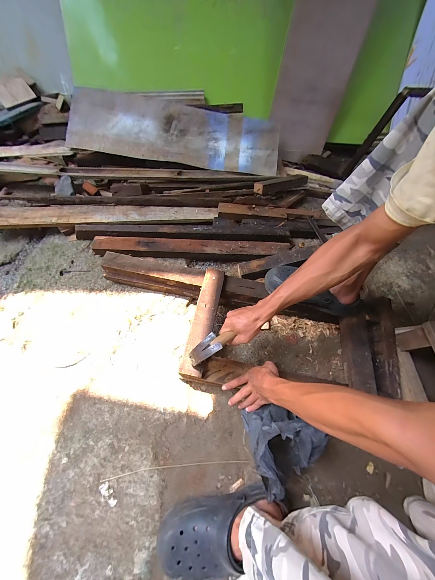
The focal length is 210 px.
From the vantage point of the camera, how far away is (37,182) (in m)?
0.93

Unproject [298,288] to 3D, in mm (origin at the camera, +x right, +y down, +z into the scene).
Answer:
(167, -3, 426)

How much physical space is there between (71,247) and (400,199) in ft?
3.14

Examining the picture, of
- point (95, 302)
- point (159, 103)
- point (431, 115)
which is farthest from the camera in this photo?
point (159, 103)

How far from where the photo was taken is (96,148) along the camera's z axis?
34.83 inches

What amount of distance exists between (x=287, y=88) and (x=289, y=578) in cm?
141.4

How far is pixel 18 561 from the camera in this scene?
0.42m

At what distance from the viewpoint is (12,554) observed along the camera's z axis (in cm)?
42.3

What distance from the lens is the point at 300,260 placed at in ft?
2.37

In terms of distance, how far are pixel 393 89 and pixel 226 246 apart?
4.754ft

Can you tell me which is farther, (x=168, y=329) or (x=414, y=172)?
(x=168, y=329)

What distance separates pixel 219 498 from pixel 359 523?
321 millimetres

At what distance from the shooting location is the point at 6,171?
33.48 inches

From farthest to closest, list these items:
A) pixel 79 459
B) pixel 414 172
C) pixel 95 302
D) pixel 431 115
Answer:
pixel 95 302 > pixel 79 459 > pixel 431 115 > pixel 414 172

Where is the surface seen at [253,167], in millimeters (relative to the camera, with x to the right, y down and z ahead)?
(170, -572, 961)

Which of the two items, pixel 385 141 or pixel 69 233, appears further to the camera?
pixel 69 233

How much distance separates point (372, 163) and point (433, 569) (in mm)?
525

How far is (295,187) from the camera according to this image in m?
0.93

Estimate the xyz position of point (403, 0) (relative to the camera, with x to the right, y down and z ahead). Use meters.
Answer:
(0.822, -1.279, 0.911)

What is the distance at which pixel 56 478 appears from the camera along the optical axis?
1.559 feet

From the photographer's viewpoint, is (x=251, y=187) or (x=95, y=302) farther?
(x=251, y=187)

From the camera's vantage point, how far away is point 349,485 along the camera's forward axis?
0.51 metres

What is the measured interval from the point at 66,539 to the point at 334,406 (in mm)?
623
